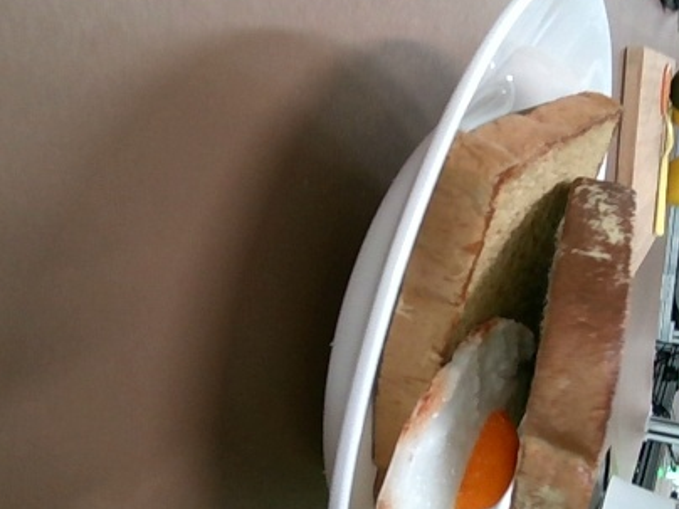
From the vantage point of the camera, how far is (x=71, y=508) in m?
0.116

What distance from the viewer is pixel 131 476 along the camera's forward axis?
12.8cm

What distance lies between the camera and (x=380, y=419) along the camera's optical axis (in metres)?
0.152

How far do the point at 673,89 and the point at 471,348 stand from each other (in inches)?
31.52

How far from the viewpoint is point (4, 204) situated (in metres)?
0.104

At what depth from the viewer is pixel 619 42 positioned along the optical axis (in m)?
0.565

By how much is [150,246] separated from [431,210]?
5.8 cm

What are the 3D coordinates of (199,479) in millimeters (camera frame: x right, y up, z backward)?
(-31, -51, -145)

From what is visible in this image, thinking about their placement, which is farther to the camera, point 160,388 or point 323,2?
point 323,2

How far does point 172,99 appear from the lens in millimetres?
132

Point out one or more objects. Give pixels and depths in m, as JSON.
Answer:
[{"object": "fried egg", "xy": [452, 451], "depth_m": 0.169}]

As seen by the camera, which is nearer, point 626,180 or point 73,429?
point 73,429

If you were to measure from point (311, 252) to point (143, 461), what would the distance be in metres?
0.070

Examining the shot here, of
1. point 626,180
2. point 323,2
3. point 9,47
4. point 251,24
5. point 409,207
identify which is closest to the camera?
point 9,47

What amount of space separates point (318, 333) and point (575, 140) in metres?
0.087

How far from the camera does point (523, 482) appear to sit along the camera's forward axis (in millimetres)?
168

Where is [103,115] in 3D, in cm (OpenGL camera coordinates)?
(-4.1, 2.4, -11.8)

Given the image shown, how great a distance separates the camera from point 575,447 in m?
0.162
